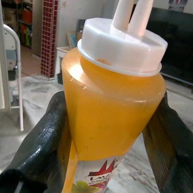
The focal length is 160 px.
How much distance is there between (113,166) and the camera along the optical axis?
10.9 centimetres

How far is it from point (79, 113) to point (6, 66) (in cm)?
92.6

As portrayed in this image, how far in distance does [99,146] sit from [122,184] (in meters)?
1.022

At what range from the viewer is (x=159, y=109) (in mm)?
75

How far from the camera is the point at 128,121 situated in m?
0.066

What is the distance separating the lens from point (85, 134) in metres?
0.074

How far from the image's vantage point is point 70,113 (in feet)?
0.223

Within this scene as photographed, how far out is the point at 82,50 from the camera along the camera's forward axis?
0.062 m

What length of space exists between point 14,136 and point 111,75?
48.35 inches

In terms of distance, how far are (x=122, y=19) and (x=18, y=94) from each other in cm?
114.7

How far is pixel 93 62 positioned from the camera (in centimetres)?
5.8

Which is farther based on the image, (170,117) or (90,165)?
(90,165)

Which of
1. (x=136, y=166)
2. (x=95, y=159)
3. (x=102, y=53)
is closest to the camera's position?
(x=102, y=53)

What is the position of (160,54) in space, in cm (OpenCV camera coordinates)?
(2.5, -1.7, 6.5)

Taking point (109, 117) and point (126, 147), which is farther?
point (126, 147)

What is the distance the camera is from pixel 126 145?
0.086m

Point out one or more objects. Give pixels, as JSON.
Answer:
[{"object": "white twin-spout cap", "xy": [122, 44]}]

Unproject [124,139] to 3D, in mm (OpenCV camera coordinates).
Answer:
(13, 20, 78)
